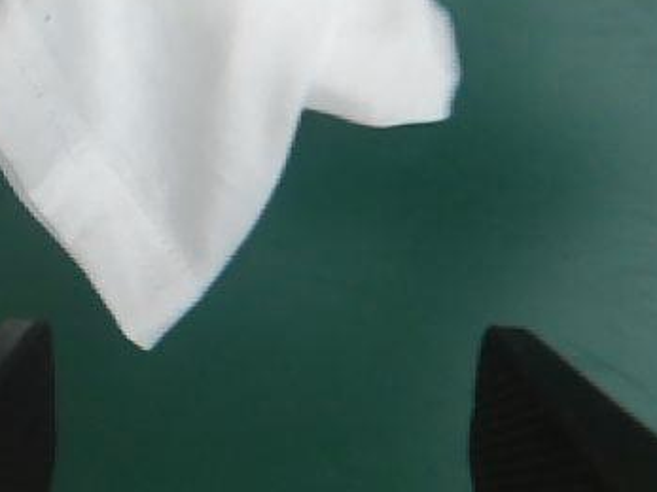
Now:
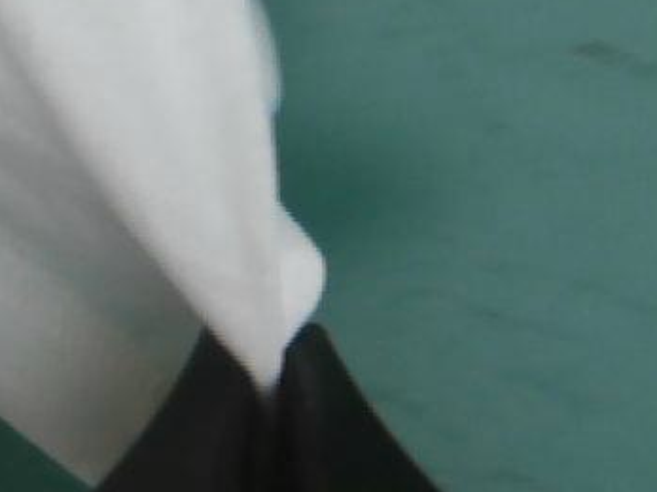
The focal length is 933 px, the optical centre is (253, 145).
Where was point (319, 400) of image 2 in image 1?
on the gripper
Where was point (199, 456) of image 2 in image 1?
on the gripper
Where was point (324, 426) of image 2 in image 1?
on the gripper
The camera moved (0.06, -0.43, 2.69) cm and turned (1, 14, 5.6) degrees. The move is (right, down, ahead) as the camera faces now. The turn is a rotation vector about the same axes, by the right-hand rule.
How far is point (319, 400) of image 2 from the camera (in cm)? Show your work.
Same point in image 1: it moves with the camera, so can't triangulate
Estimated depth ≈ 9.7 cm
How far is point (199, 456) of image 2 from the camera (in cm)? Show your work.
Same point in image 1: it moves with the camera, so can't triangulate
Estimated depth ≈ 8.6 cm
